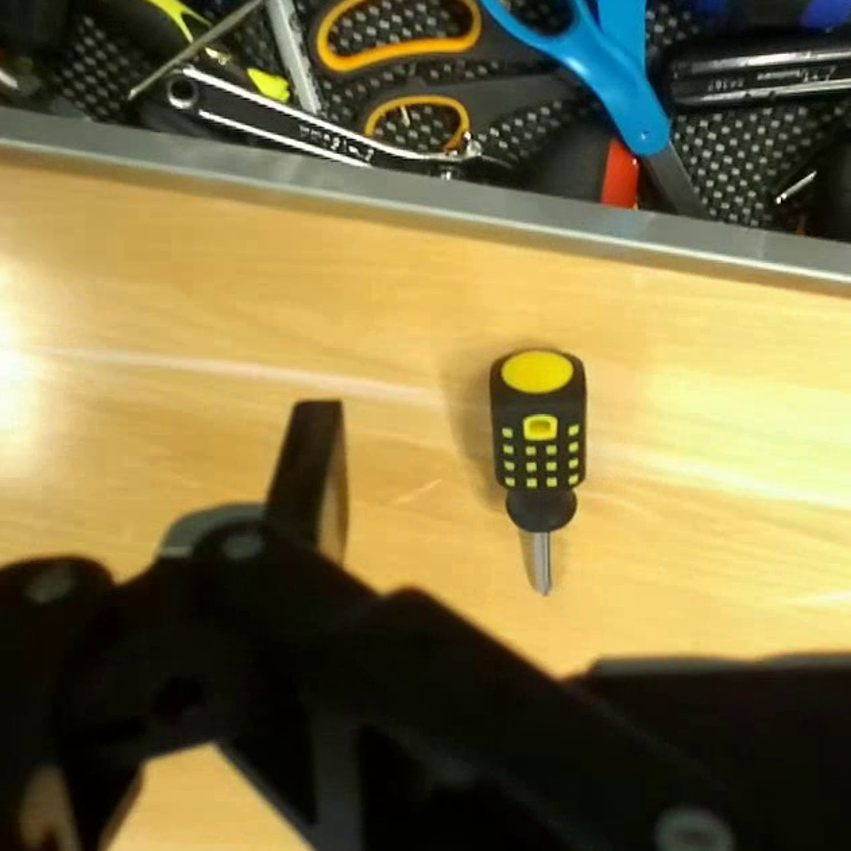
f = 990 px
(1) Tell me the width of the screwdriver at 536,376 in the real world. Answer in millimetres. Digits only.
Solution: 30
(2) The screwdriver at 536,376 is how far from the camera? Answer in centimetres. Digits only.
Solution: 32.8
